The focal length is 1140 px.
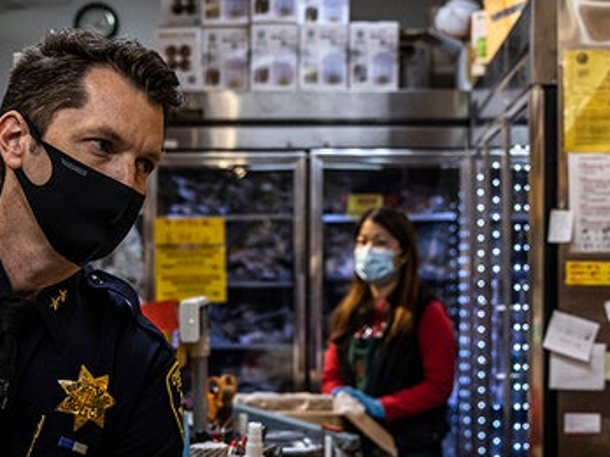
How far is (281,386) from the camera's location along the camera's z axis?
268 inches

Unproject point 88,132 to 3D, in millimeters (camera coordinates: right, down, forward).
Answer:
(-369, -163, 1960)

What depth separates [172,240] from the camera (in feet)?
21.9

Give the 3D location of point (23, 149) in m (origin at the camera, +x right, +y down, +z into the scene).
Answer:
(-0.49, -0.14, 1.98)

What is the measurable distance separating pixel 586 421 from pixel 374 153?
2.72 m

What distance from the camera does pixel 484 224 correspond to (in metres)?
5.64

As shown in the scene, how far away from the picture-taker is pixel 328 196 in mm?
6996

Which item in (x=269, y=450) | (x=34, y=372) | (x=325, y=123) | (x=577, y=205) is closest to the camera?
(x=34, y=372)

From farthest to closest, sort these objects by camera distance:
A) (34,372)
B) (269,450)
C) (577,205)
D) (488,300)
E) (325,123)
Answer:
(325,123), (488,300), (577,205), (269,450), (34,372)

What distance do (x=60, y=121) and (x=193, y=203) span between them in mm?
4810

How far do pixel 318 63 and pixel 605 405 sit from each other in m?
3.06

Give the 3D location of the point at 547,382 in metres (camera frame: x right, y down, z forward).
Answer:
(0.90, 0.57, 4.20)

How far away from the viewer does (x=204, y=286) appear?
6.70m

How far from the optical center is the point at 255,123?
6543 mm

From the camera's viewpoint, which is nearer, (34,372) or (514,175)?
(34,372)

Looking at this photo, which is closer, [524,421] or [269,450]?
[269,450]

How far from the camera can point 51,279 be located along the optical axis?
1942 millimetres

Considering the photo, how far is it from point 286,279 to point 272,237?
0.93 ft

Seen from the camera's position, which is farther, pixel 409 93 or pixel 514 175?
pixel 409 93

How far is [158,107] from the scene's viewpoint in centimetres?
206

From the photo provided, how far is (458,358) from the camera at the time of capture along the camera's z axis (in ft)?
21.3

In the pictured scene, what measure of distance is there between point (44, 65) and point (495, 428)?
13.2 ft

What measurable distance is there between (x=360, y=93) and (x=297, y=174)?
22.8 inches
